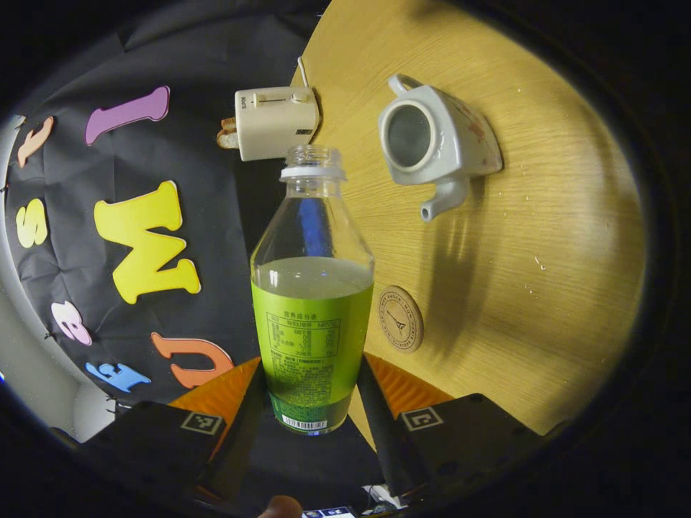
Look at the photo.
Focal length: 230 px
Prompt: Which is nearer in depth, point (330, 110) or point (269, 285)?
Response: Point (269, 285).

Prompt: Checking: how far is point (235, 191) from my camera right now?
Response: About 48.6 cm.

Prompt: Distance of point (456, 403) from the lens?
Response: About 7.0 cm.

